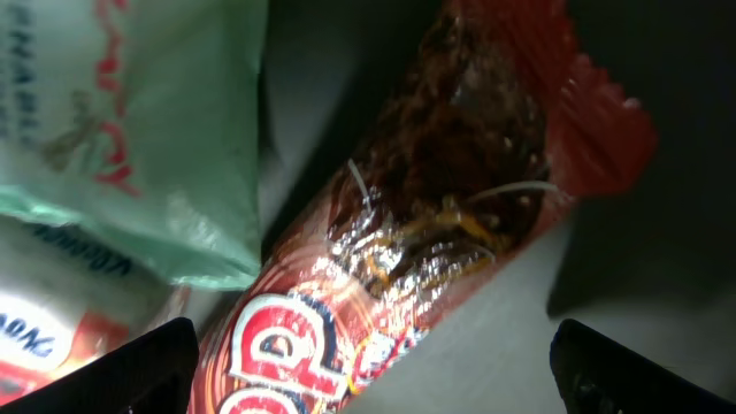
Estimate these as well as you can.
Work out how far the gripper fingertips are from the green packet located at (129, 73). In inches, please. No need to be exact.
3
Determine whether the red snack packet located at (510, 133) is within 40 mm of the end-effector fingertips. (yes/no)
No
